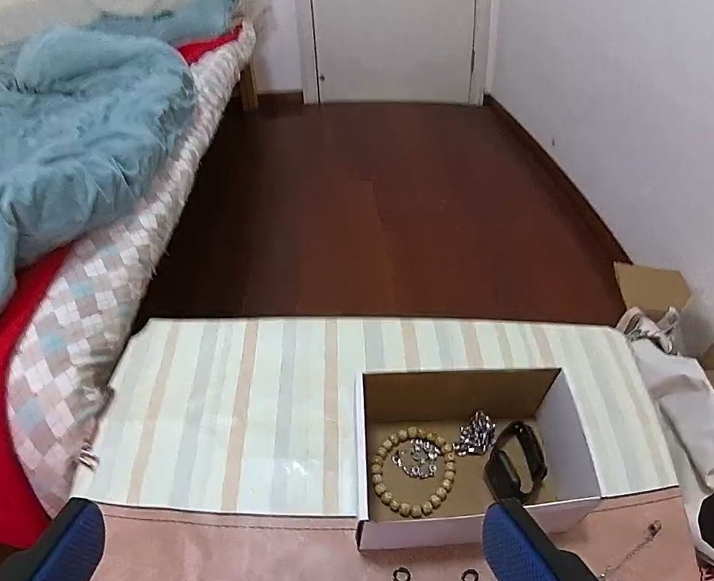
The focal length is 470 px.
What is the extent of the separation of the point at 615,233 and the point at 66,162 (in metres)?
1.451

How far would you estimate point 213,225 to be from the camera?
4.663ft

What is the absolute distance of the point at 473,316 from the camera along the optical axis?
115.0cm

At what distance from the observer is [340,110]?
220.1 centimetres

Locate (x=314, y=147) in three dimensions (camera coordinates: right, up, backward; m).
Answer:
(-0.161, 0.593, -1.851)

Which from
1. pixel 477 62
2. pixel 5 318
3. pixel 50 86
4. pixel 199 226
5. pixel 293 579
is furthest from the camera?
pixel 477 62

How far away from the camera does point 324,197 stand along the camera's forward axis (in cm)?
154.8

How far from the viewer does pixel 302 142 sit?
190.0 centimetres

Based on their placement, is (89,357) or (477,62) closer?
(89,357)

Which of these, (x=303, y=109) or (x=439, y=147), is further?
(x=303, y=109)

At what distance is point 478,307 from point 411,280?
190 mm

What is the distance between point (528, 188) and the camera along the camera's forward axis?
1.681 meters

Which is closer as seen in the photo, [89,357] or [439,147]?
[89,357]

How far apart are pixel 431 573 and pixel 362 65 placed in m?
2.324

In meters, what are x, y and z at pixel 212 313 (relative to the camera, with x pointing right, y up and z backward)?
(-0.362, -0.053, -1.126)

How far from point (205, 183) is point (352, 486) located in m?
1.508

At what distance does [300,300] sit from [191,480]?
829mm

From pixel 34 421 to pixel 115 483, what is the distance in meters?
0.130

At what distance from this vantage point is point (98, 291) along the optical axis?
0.518m

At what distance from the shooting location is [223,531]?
1.043ft

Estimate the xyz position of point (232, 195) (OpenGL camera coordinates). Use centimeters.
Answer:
(-42.3, 34.2, -156.4)

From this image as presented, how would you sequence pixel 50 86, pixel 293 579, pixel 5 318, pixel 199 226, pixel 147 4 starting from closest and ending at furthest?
pixel 293 579
pixel 5 318
pixel 50 86
pixel 199 226
pixel 147 4

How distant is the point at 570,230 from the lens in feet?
4.876
